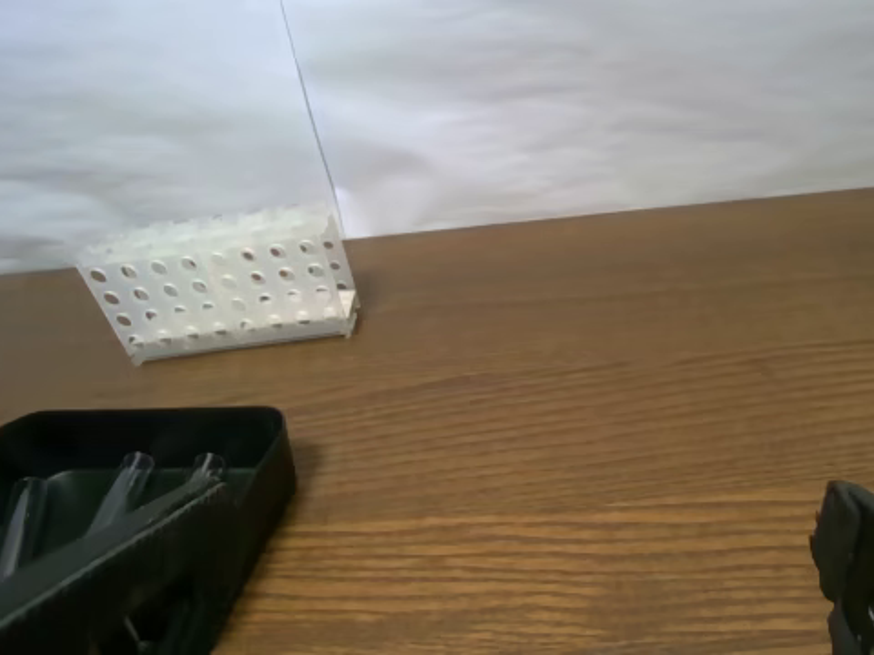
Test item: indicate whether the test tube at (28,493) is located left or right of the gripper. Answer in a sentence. From the hand's current position, the test tube at (28,493) is to the left.
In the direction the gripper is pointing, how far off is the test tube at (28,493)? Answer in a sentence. To be level with the test tube at (28,493), the gripper must still advance 185 millimeters.
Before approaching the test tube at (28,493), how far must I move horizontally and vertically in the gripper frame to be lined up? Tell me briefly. Shift 299 millimeters to the left and 177 millimeters down.
